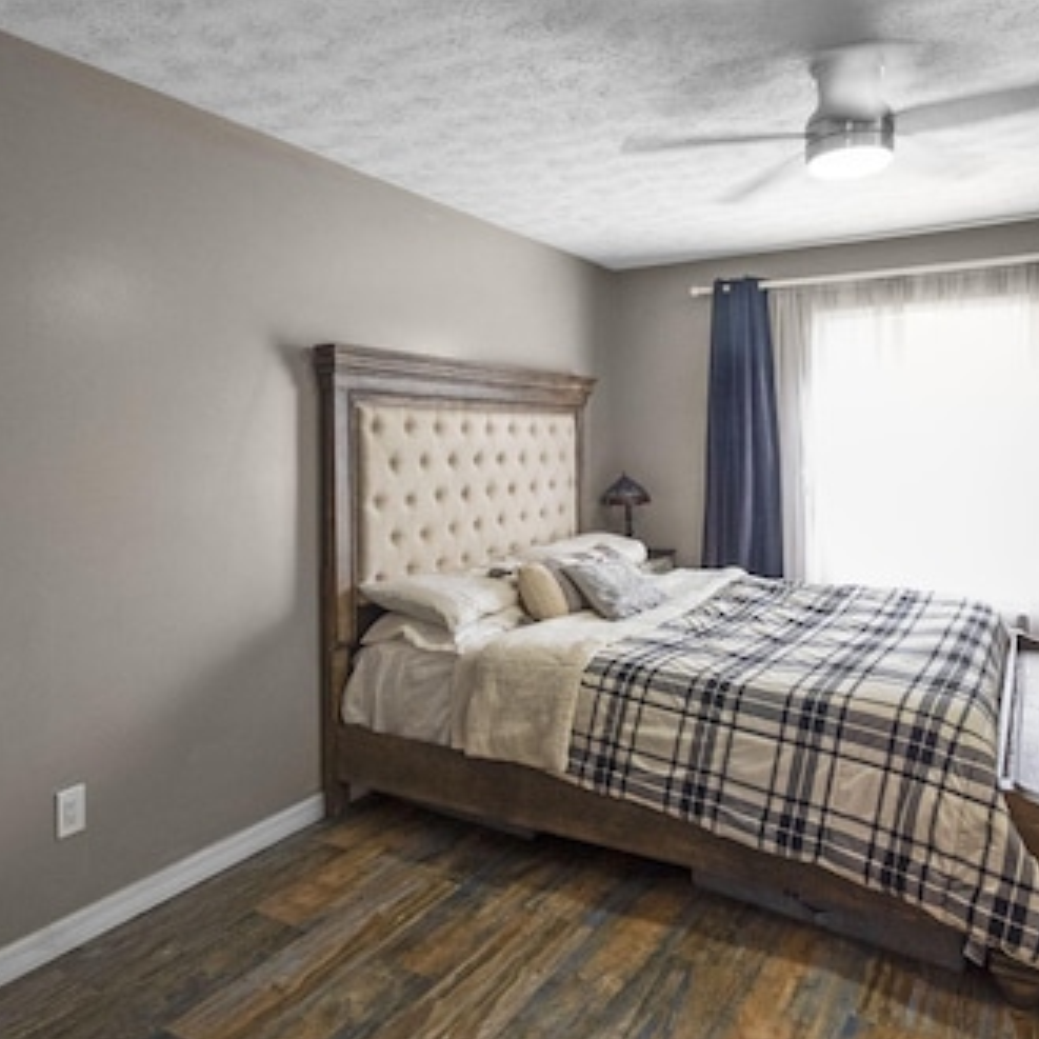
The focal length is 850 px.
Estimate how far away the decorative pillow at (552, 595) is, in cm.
324.6
